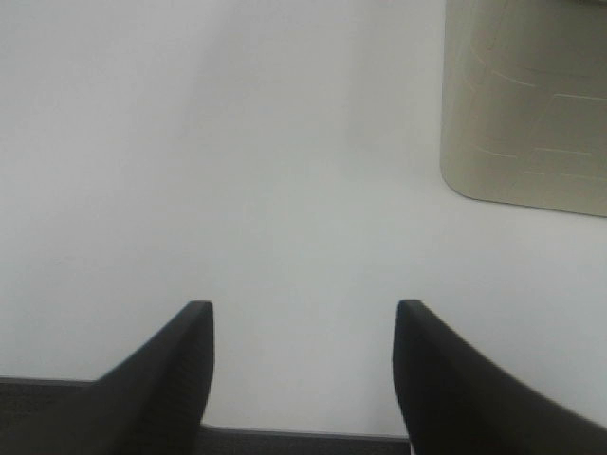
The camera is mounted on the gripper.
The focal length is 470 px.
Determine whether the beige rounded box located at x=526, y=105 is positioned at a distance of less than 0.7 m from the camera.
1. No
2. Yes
2
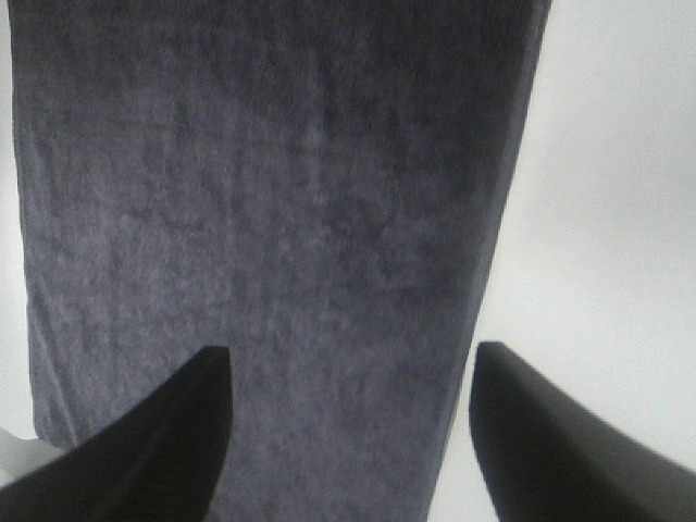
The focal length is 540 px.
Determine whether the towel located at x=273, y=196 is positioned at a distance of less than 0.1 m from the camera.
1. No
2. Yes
1
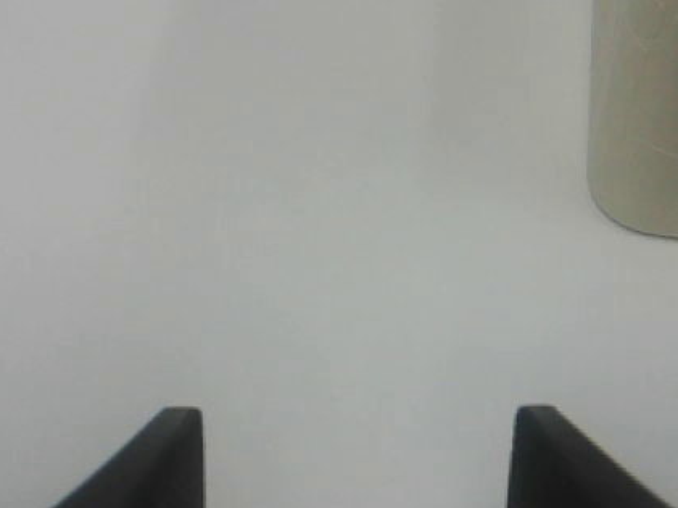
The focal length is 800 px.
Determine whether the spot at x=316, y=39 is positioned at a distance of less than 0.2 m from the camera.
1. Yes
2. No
2
